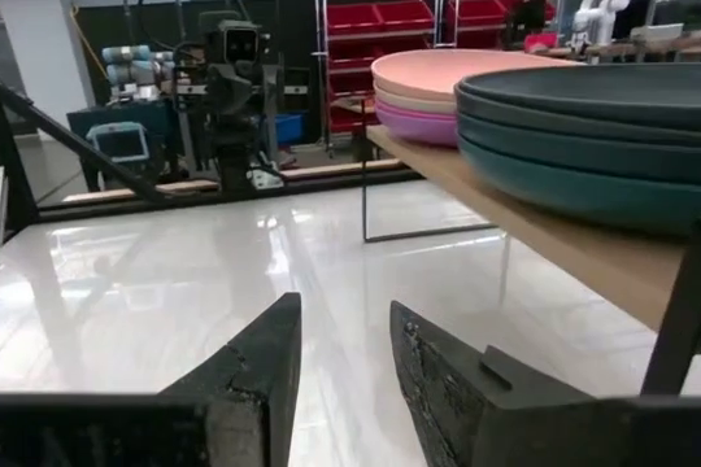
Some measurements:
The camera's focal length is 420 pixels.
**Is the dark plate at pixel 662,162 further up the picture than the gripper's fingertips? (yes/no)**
yes

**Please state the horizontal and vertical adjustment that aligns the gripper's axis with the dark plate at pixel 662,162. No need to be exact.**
11 centimetres to the right, 3 centimetres up

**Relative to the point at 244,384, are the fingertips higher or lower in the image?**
higher

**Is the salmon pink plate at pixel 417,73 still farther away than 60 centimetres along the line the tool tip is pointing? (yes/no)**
no

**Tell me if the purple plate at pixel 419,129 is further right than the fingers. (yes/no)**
yes

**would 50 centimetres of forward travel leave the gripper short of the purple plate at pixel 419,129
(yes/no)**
no

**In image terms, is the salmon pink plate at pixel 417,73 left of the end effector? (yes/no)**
no

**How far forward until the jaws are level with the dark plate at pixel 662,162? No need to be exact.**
4 centimetres

